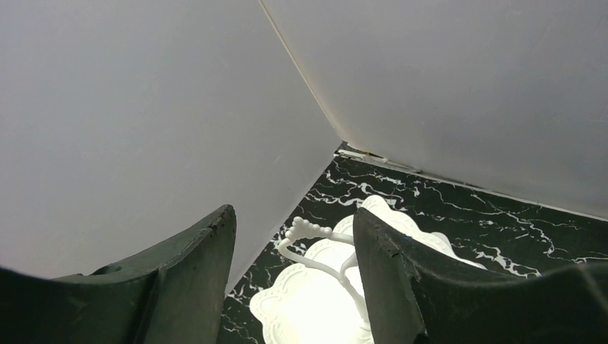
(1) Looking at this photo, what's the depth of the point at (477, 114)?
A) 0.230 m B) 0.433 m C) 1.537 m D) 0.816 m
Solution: B
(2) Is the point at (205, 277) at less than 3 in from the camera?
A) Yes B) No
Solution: B
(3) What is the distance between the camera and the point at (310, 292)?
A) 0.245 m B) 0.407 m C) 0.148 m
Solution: A
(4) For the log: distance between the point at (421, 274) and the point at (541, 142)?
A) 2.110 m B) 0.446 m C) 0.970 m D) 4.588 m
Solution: B
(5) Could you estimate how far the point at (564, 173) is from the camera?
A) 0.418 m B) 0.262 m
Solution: A
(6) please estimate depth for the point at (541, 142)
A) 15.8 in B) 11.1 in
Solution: A
